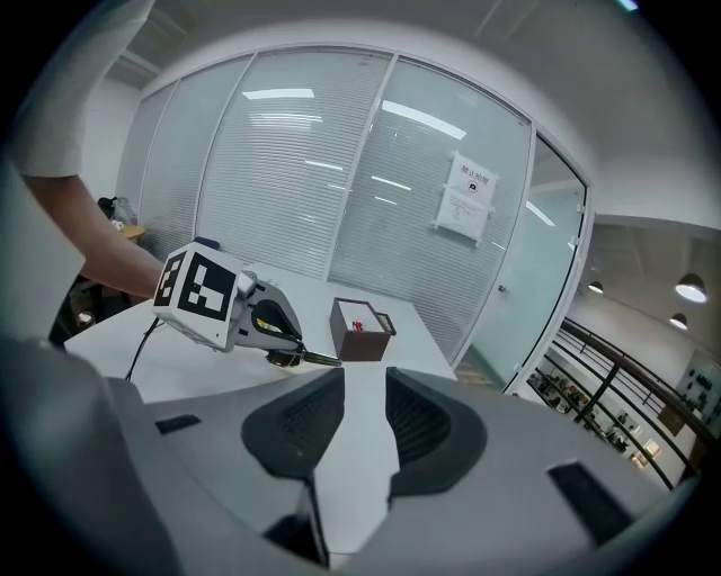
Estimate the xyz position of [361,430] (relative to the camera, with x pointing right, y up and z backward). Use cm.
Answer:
(-0.6, -26.1, -25.6)

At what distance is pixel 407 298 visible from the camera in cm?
104.2

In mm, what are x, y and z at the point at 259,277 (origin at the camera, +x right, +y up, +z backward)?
(-520, 48, -767)

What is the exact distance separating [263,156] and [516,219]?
5.418ft

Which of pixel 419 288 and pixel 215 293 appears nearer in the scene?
pixel 215 293

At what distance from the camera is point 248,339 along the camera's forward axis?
0.183m

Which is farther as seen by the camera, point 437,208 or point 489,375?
point 489,375

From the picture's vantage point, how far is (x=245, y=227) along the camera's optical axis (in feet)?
2.994

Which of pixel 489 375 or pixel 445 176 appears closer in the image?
pixel 445 176

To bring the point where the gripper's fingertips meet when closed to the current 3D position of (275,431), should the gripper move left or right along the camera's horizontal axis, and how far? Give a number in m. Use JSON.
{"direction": "left", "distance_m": 0.032}

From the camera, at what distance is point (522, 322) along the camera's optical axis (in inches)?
53.63

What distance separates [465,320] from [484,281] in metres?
0.294

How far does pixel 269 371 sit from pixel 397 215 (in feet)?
2.996

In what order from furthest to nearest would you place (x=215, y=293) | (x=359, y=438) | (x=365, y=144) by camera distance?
(x=365, y=144) > (x=359, y=438) > (x=215, y=293)

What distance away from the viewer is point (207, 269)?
12.3 cm

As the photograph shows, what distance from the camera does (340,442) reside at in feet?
0.738

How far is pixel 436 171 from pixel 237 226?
4.138ft

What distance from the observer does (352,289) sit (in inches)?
38.50

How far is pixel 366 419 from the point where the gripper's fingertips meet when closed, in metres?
0.268

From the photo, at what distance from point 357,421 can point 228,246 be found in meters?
1.241

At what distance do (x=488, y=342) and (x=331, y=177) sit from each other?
235.9 centimetres

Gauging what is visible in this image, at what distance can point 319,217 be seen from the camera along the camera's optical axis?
90.0 cm

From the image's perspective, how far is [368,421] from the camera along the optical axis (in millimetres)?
278

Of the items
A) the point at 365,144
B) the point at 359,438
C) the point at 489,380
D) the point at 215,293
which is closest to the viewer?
the point at 215,293

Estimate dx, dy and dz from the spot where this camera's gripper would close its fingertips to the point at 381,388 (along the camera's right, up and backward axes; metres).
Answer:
(0.047, -0.187, -0.259)

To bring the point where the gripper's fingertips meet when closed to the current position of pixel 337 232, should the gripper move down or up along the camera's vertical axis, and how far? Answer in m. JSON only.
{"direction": "up", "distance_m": 0.358}

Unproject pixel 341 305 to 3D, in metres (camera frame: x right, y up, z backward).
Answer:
(-0.076, -0.062, -0.565)
